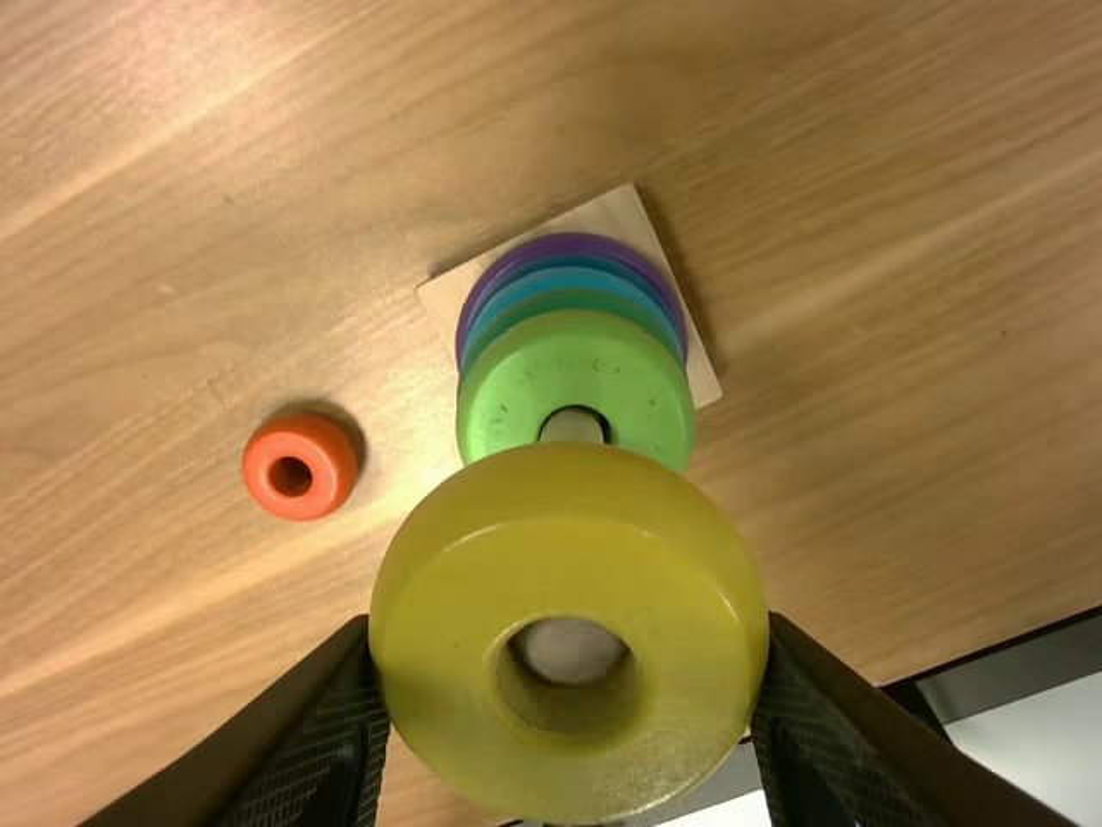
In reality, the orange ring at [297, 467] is 4 cm wide.
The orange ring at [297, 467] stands 2 cm high.
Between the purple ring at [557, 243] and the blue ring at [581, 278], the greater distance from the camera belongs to the purple ring.
